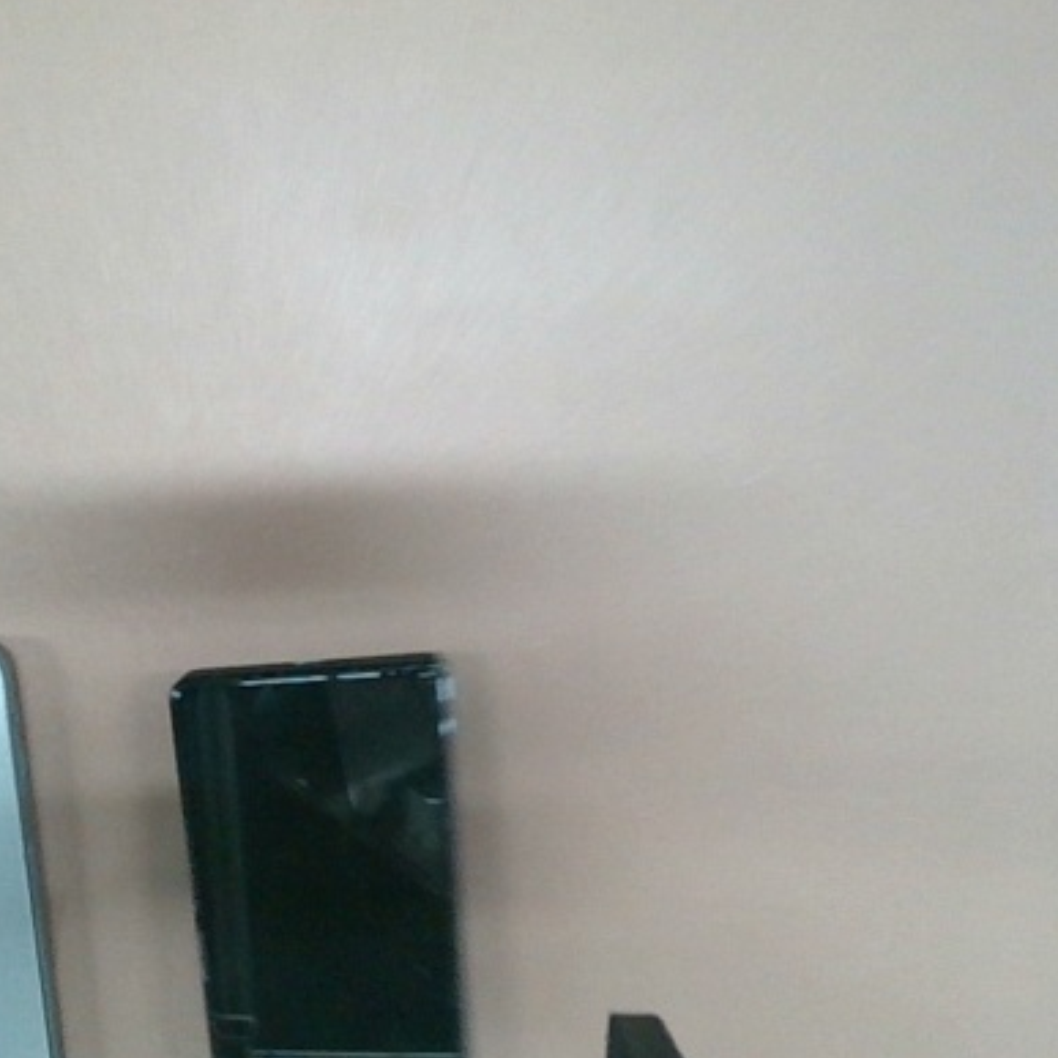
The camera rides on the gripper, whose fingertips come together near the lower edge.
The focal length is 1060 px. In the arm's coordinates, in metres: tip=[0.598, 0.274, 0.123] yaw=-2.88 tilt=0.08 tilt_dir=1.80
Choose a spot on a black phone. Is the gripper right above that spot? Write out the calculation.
Black phone: at (318, 799)
Spot straight below the gripper: (331, 792)
Error right in the image ≈ -0.003 m
Error up in the image ≈ -0.002 m
Image right, in the arm's axes = (cos(yaw), sin(yaw)) = (cos(-2.88), sin(-2.88)) = (-0.966, -0.259)
Image up, in the arm's axes = (-sin(yaw), cos(yaw)) = (0.259, -0.966)
Move = error right × image right + error up × image up = -0.003 × (-0.966, -0.259) + (-0.002) × (0.259, -0.966) = (0.002, 0.003) m
Target = tip + move = (0.598, 0.274) + (0.002, 0.003) = (0.600, 0.277) m
Length of the move = √(0.002² + 0.003²) = 0.004 m
Lined up (within 0.02 m)? 0.004 < 0.02, so yes
